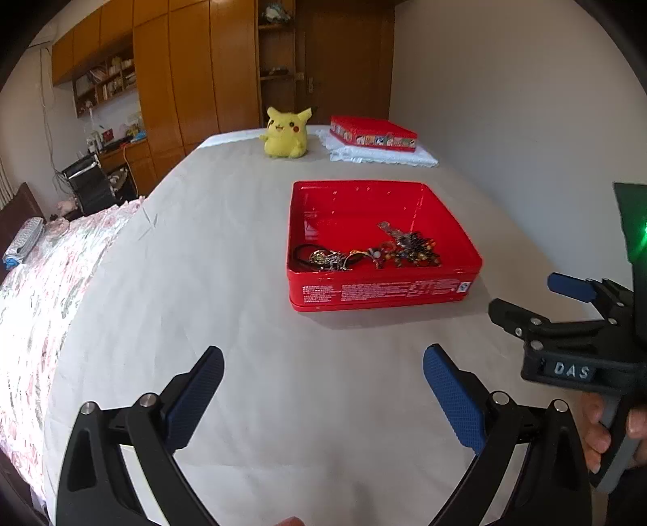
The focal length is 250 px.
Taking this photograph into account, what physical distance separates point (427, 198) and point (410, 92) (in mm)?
2101

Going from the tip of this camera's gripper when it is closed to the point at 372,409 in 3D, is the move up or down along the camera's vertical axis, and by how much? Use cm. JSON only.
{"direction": "down", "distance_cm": 9.7}

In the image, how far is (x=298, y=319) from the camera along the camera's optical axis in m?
0.292

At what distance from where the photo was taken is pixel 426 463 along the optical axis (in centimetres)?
17.0

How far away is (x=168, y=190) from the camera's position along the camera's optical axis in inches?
21.77

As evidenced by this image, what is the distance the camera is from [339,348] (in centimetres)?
26.5

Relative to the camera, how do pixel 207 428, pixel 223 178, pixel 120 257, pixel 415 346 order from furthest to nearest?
pixel 223 178 > pixel 120 257 > pixel 415 346 > pixel 207 428

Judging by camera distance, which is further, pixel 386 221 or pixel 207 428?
pixel 386 221

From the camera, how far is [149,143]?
63.88 inches

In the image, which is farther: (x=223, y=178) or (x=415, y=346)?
(x=223, y=178)

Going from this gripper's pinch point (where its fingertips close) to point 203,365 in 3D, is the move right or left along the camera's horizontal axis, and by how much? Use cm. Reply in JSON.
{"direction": "left", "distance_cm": 5.0}

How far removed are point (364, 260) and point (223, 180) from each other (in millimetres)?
442

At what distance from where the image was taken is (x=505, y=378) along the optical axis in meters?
0.223

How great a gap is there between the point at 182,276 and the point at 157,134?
2193 millimetres

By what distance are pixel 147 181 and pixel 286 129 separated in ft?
7.083

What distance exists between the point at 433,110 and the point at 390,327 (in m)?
1.936

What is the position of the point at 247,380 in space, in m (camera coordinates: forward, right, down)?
(0.235, -0.080, 0.110)

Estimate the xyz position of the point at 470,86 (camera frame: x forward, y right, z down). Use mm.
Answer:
(982, 897, -1157)

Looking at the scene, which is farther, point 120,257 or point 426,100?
point 426,100

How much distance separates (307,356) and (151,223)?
1.499ft

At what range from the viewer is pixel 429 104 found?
1.488 m

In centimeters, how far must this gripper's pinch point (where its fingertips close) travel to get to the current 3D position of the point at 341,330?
15.5

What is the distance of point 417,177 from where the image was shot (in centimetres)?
60.3

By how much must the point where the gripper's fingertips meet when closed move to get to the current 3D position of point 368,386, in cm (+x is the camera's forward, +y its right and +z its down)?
(10.3, 4.6, 7.9)

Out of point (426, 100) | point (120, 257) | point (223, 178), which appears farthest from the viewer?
point (426, 100)

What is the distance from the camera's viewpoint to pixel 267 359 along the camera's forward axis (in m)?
0.253

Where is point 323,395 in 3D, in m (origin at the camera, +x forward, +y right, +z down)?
(0.227, 0.000, 0.120)
